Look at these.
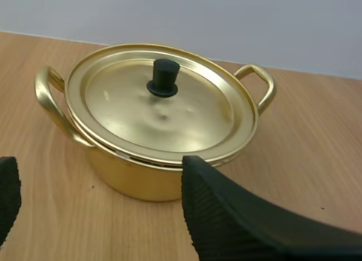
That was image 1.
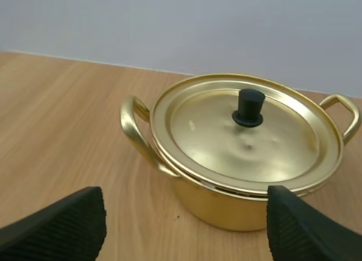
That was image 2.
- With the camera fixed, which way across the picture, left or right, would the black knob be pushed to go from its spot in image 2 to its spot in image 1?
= left
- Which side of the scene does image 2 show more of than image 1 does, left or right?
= left
